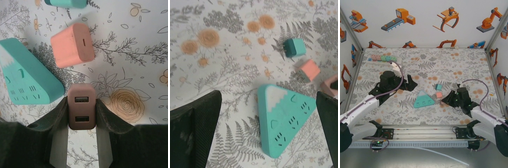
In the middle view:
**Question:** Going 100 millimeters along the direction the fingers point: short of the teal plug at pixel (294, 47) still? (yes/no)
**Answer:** yes

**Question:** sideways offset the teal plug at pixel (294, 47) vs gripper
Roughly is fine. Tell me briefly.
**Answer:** Estimate: 61 millimeters right.

